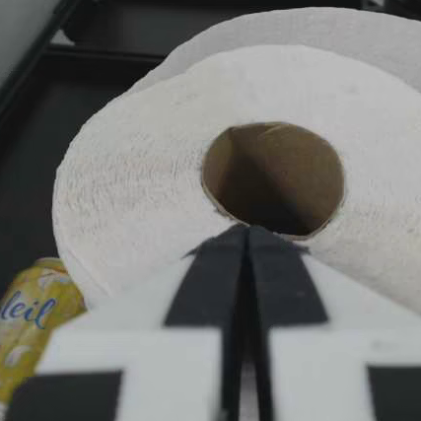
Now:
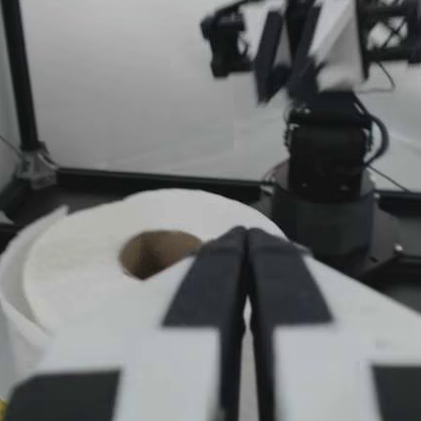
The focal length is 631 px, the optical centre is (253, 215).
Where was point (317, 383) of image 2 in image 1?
on the gripper
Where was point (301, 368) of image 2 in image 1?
on the gripper
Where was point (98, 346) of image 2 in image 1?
on the gripper
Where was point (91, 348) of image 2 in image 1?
on the gripper
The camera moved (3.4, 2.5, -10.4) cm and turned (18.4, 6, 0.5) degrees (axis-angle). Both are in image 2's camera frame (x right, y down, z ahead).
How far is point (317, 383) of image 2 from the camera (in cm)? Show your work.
In image 1: it moves with the camera, so can't triangulate
Depth: about 6.1 cm
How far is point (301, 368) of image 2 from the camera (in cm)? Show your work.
In image 1: it moves with the camera, so can't triangulate
Depth: about 6.3 cm
